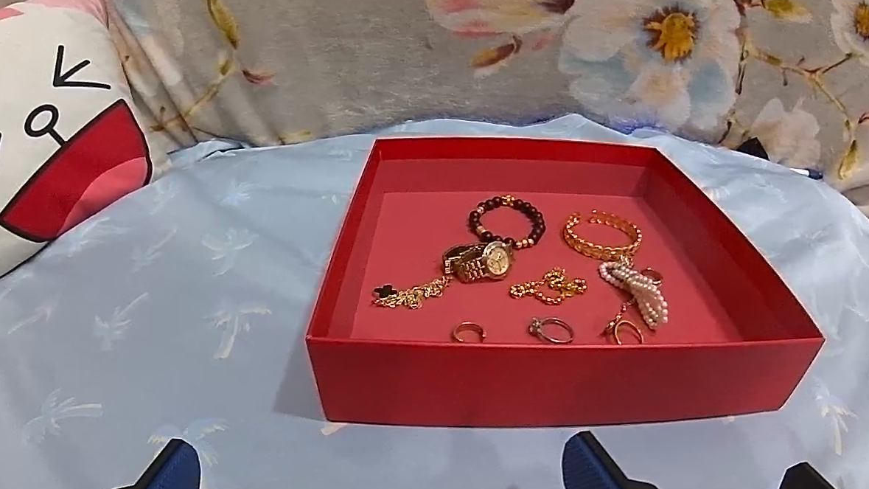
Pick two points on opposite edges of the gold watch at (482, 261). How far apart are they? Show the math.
Real size ≈ 4.3 cm
Edges: (443, 265), (513, 258)
Size in the image = √((513 − 443)² + (265 − 258)²) = 70 px
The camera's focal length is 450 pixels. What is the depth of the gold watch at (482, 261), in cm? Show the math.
Depth = focal length × real size / size in the image = 450 × 4.3 / 70 = 27.6 cm
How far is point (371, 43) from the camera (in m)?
0.412
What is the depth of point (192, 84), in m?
0.460
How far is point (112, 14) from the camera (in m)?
0.419
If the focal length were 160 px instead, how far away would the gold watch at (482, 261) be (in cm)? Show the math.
Depth = focal length × real size / size in the image = 160 × 4.3 / 70 = 9.8 cm
